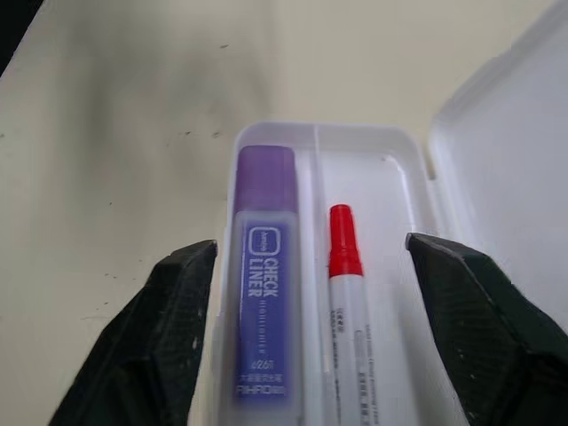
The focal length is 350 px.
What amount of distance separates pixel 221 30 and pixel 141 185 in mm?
122

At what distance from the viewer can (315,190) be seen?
0.17m

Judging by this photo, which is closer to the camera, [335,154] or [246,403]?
[246,403]

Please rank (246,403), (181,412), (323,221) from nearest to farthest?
1. (181,412)
2. (246,403)
3. (323,221)

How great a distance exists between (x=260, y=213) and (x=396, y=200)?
6.8cm

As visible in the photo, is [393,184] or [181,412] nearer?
[181,412]

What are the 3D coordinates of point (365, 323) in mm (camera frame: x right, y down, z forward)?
(32, 42, 131)

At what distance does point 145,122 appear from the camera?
179mm

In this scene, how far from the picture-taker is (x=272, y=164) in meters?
0.15

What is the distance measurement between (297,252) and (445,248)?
0.07m

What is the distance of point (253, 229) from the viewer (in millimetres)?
138

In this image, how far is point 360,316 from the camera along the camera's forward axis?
0.431ft

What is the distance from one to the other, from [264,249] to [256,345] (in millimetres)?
35

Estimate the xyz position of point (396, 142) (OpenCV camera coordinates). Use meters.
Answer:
(0.061, -0.037, 0.183)

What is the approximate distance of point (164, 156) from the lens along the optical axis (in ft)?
0.56

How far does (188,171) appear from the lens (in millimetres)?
167

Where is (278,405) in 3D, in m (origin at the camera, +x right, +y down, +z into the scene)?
(0.000, 0.062, 0.112)

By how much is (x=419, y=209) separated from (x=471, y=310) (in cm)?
9.9

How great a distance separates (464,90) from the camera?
0.16m

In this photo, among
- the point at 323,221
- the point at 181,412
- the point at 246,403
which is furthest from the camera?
the point at 323,221

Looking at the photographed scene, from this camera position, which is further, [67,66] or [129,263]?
[67,66]

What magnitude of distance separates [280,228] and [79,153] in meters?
0.11

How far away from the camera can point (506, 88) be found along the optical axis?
0.436ft
